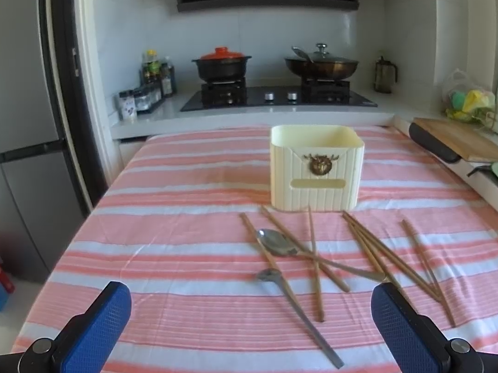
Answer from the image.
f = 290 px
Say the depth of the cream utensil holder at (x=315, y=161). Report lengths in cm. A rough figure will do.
The cream utensil holder at (x=315, y=161) sits about 45 centimeters away.
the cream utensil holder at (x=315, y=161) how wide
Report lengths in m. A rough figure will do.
0.15 meters wide.
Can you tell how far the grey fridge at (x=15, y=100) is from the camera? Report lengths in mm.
I'd say 756 millimeters.
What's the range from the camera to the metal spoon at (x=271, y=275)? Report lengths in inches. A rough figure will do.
15 inches or so.
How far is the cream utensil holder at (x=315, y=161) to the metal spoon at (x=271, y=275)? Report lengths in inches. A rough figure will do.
Somewhere around 8 inches.
